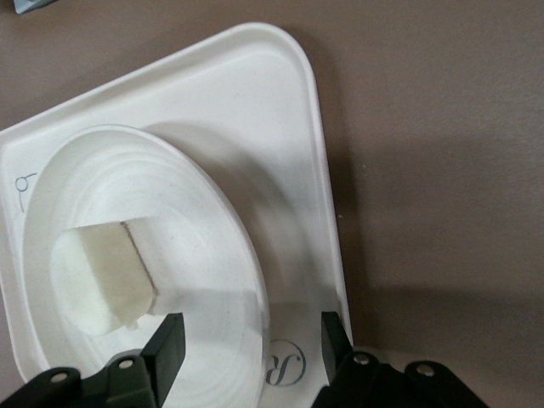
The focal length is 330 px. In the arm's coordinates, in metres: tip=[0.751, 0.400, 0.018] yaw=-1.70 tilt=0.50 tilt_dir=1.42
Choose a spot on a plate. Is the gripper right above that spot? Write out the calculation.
Plate: pixel (114, 173)
Spot straight below the gripper: (258, 320)
Offset right in the image ≈ -0.094 m
Offset up in the image ≈ 0.077 m
Image right, in the arm's axes = (cos(yaw), sin(yaw)) = (cos(-1.70), sin(-1.70)) = (-0.129, -0.992)
Image up, in the arm's axes = (-sin(yaw), cos(yaw)) = (0.992, -0.129)
Move = offset right * image right + offset up * image up = -0.094 * (-0.129, -0.992) + 0.077 * (0.992, -0.129) = (0.089, 0.083) m
New position = tip + move = (0.751, 0.400) + (0.089, 0.083) = (0.840, 0.483) m
Distance to move = sqrt(0.089^2 + 0.083^2) = 0.122 m
Lined up (within 0.02 m)? 0.122 >= 0.02, so no
